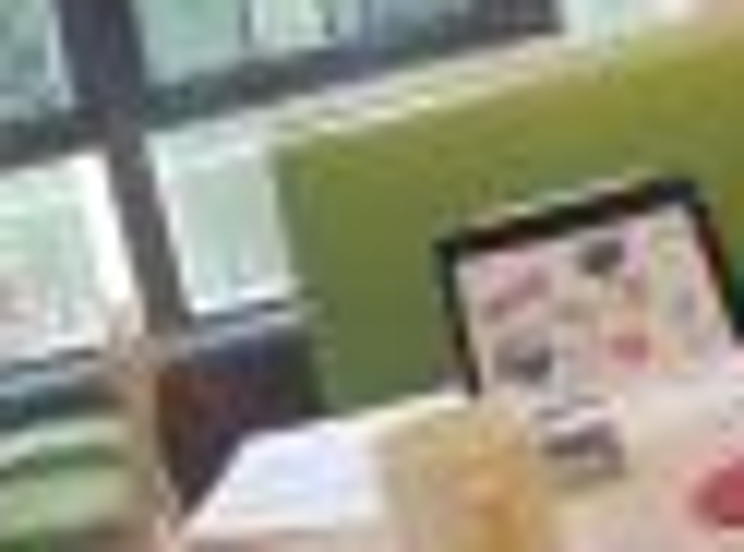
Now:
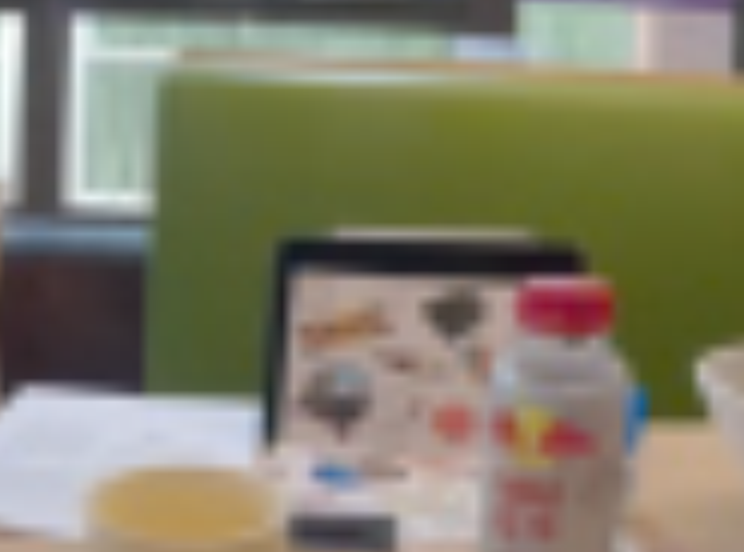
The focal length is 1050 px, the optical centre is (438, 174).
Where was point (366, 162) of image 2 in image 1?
[473, 171]
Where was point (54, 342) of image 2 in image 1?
[220, 440]
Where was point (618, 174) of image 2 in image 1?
[699, 113]
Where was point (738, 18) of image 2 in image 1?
out of view
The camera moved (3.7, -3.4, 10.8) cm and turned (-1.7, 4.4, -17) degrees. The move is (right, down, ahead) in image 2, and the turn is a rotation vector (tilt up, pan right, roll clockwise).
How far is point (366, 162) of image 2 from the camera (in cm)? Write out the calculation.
In image 1: (473, 171)
Lens distortion: small
Without the rotation = (473, 171) rotated by (1.7, -4.4, 17) degrees = (397, 139)
Shift in x = 397 - 366 = 31 px
Pixels from centre = 397 - 438 = -41 px
Depth = (focal length × move right - pixels from centre × move ahead) / shift = (1050 × 3.7 - (-41) × 10.8) / 31 = (3885 - (-442.8)) / 31 = 4327.8 / 31 = 139.6 cm
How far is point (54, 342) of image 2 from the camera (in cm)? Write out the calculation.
In image 1: (220, 440)
Lens distortion: too large to triangulate
Depth ≈ 279.2 cm
